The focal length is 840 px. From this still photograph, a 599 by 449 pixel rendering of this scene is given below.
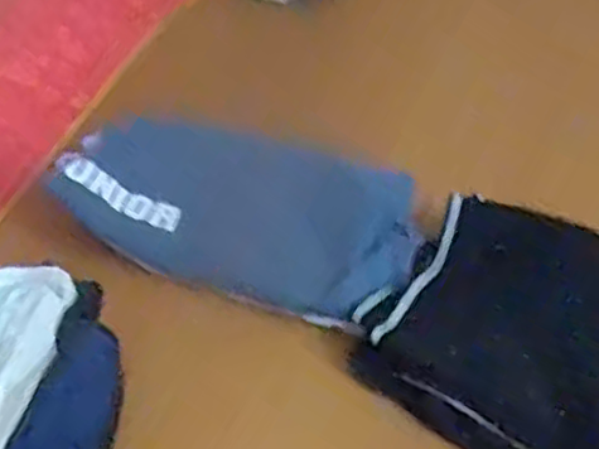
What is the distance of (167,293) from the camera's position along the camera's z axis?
943 mm

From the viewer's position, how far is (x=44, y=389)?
32.02 inches

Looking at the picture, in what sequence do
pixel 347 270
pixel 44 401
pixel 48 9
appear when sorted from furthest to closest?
pixel 48 9 > pixel 347 270 > pixel 44 401

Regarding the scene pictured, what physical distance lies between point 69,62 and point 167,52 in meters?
0.144

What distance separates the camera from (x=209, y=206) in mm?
952

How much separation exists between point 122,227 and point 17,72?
0.847 feet

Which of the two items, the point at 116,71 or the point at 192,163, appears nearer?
the point at 192,163

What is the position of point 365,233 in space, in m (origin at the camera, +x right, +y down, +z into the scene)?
(0.070, 0.010, 0.893)

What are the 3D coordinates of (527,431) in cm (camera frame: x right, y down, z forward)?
(21.9, 19.9, 80.2)

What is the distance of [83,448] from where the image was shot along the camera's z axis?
0.787 m

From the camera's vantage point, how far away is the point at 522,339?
0.836 meters

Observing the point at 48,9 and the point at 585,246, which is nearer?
the point at 585,246

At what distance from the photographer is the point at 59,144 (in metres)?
1.050

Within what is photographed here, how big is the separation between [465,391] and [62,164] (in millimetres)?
487

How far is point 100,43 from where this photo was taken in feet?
3.685

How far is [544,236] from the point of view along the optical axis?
887 mm

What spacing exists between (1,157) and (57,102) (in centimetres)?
10.1

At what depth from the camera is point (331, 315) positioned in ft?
2.883

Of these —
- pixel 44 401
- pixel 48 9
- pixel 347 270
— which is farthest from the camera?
pixel 48 9

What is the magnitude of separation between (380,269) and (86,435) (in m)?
0.338

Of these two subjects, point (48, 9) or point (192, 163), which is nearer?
point (192, 163)

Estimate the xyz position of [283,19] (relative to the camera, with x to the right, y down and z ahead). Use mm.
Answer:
(-24, -305, 1248)

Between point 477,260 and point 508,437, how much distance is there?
0.607 feet
